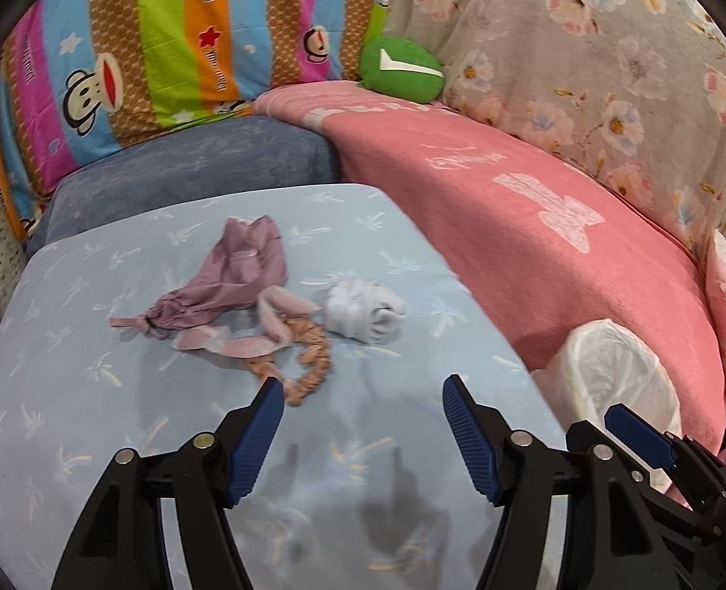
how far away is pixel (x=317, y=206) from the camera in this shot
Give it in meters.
0.401
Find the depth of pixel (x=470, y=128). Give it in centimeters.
75.7
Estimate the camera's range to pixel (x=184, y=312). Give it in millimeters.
215
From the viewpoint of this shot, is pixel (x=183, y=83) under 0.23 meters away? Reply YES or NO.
NO
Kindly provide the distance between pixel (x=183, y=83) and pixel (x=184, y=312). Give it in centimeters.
77.0
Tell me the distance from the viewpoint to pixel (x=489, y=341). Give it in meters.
0.274
